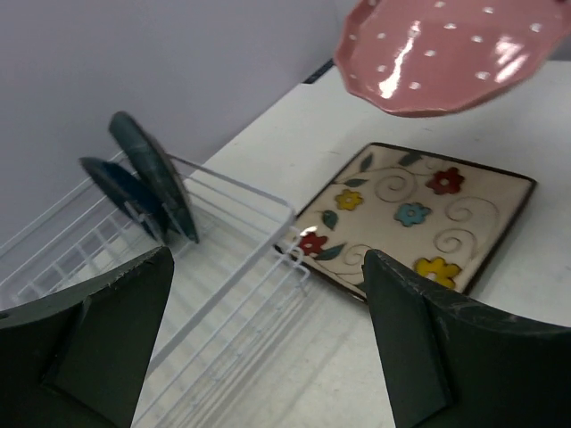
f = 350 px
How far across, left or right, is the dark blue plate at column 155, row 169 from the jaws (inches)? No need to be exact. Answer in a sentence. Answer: The arm's lateral step to align the jaws with the dark blue plate at column 155, row 169 is 5 in to the left.
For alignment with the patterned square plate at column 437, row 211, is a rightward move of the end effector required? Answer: yes
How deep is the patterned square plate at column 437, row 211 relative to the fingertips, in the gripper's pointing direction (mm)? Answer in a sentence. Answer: For the fingertips to be even with the patterned square plate at column 437, row 211, the arm must advance 166 mm.
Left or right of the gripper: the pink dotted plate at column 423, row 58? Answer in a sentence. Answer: To grasp the pink dotted plate at column 423, row 58, the jaws have to slide right.
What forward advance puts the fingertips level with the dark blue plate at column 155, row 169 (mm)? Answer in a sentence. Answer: Moving straight along its axis, the tool tip reaches the level of the dark blue plate at column 155, row 169 after 206 mm.
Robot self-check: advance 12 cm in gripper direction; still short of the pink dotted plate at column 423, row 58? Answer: yes
